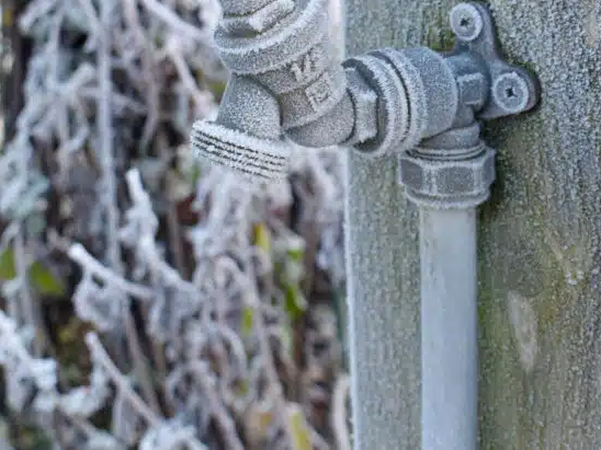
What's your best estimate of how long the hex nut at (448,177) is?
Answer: Approximately 2.7 cm
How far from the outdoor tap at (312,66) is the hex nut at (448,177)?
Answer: Approximately 5.6 cm
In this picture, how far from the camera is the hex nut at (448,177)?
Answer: Approximately 51.9 cm
